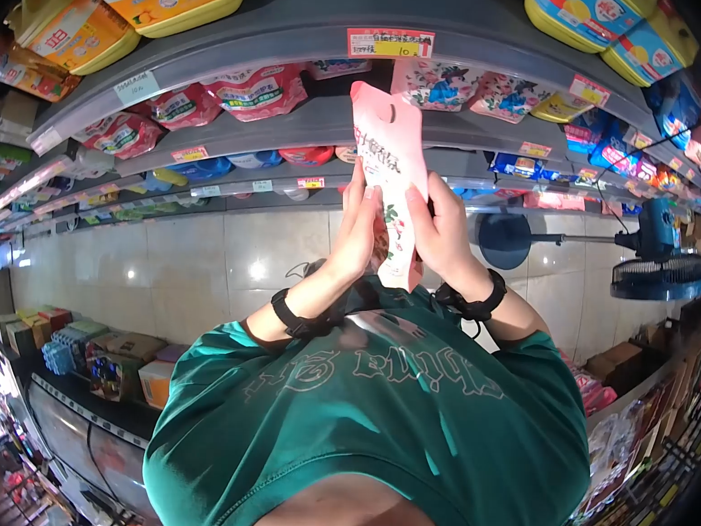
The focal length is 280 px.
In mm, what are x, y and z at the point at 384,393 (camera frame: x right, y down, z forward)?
(29, 108, 214)

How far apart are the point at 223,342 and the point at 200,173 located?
29.58 inches

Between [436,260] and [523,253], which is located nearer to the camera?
[436,260]

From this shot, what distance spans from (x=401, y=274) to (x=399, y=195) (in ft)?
0.395

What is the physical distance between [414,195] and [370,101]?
123 mm

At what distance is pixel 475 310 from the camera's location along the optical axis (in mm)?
340

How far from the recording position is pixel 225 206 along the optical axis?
1.278 metres

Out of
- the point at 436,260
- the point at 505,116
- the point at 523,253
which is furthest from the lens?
the point at 523,253

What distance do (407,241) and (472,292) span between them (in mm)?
103

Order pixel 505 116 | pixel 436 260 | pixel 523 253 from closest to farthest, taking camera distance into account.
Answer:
pixel 436 260, pixel 505 116, pixel 523 253

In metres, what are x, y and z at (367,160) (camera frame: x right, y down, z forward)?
(0.022, -0.125, 0.327)

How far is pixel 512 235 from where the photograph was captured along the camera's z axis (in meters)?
1.408

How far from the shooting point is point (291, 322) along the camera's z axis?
0.364 meters

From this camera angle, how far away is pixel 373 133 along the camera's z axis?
294mm

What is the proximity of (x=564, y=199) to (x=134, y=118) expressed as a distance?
1839mm

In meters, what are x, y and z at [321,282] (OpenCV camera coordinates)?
(-0.035, 0.024, 0.342)

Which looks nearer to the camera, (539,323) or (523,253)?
(539,323)

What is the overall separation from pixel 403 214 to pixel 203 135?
472mm

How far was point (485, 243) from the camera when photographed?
4.634 feet

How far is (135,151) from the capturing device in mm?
475

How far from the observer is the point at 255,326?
1.178 feet

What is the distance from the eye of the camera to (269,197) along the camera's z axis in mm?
1284
